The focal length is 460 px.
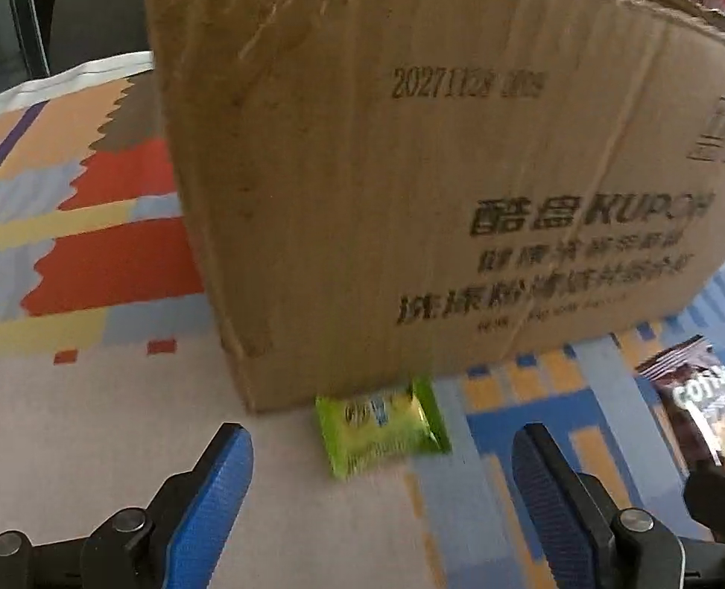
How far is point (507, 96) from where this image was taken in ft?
0.272

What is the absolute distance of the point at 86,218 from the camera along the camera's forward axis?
242mm

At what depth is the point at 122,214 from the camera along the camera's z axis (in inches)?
9.60

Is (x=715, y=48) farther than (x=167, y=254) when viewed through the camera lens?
No

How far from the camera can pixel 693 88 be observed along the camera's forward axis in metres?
0.087

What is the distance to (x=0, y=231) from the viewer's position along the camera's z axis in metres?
0.234

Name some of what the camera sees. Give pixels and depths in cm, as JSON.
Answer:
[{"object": "open brown cardboard box", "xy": [463, 164], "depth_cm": 9.5}, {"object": "green snack packet", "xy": [382, 424], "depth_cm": 15.5}]

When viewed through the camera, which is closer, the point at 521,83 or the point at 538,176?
the point at 521,83

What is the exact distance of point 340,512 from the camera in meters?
0.144

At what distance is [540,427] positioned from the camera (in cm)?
10.5

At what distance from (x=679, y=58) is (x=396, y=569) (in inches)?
6.68

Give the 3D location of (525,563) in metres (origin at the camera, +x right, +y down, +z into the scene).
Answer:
(0.056, 0.093, 0.132)

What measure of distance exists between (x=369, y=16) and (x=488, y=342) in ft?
0.416

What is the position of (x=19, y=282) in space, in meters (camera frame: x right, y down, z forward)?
(-0.194, -0.009, 0.206)

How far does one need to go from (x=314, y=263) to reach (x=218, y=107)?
0.153 feet

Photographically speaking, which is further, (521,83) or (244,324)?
(244,324)

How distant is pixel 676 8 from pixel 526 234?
0.184m

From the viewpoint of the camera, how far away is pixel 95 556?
0.201 ft
